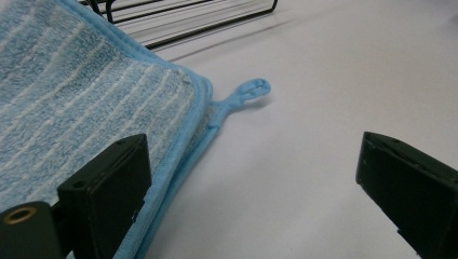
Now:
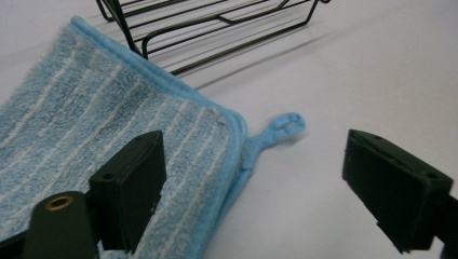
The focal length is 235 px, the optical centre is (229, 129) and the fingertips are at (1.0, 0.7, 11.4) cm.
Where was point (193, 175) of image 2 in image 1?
[157, 125]
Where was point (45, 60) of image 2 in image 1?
[2, 16]
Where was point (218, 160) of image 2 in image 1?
[182, 111]
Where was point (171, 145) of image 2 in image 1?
[135, 101]
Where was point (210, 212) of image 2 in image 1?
[172, 155]
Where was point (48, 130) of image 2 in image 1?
[3, 86]
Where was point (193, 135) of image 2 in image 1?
[159, 93]
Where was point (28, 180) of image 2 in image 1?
out of view
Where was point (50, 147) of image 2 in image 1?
[4, 103]
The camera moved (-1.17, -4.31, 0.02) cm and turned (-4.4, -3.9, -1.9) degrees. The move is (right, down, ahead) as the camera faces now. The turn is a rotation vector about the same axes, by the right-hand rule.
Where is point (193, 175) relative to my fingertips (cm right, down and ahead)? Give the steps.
In image 1: (157, 125)
Lens distortion: small
Corrected for the turn = (157, 125) rotated by (4.4, 3.9, 1.9) degrees = (174, 105)
Disparity in y = 105 − 175 = -70 px
Pixels from centre = 105 − 129 = -24 px
Depth = (focal length × move down − pixels from centre × move ahead) / disparity = (235 × (-4.31) − (-24) × 0.02) / (-70) = (-1012.85 − (-0.48)) / (-70) = -1012.37 / (-70) = 14.5 cm
Right of the camera = (x − centre x) × depth / focal length = (193 − 229) × 14.5 / 235 = -2.2 cm
Down from the camera = (y − centre y) × depth / focal length = (175 − 129) × 14.5 / 235 = 2.8 cm
From the fingertips = (right, down, depth) − fingertips = (-2.2, 2.8, 14.5) − (1.0, 0.7, 11.4) = (-3.2, 2.1, 3.1) cm
Between the fingers? no
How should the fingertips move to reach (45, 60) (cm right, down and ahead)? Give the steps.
In image 1: (2, 16)
Lens distortion: small
Corrected for the turn = (2, 16) rotated by (4.4, 3.9, 1.9) degrees = (27, -7)
Disparity in y = -7 − 60 = -67 px
Pixels from centre = -7 − 129 = -136 px
Depth = (focal length × move down − pixels from centre × move ahead) / disparity = (235 × (-4.31) − (-136) × 0.02) / (-67) = (-1012.85 − (-2.72)) / (-67) = -1010.13 / (-67) = 15.1 cm
Right of the camera = (x − centre x) × depth / focal length = (45 − 229) × 15.1 / 235 = -11.8 cm
Down from the camera = (y − centre y) × depth / focal length = (60 − 129) × 15.1 / 235 = -4.4 cm
From the fingertips = (right, down, depth) − fingertips = (-11.8, -4.4, 15.1) − (1.0, 0.7, 11.4) = (-12.8, -5.1, 3.7) cm
Between the fingers? no
